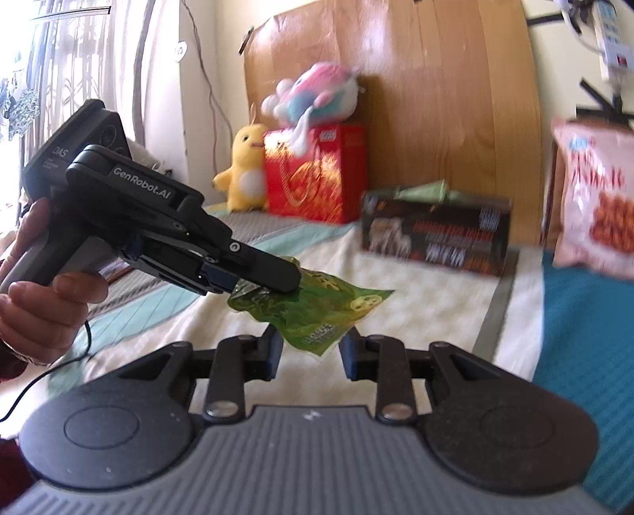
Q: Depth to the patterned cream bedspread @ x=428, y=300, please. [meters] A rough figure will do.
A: 0.27 m
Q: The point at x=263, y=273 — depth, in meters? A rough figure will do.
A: 0.19 m
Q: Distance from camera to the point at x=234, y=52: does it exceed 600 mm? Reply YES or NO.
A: YES
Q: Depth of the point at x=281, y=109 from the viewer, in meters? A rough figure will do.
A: 0.55 m
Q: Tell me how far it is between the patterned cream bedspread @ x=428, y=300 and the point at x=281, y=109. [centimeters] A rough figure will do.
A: 47 cm
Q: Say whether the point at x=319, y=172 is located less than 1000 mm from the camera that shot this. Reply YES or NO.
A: YES
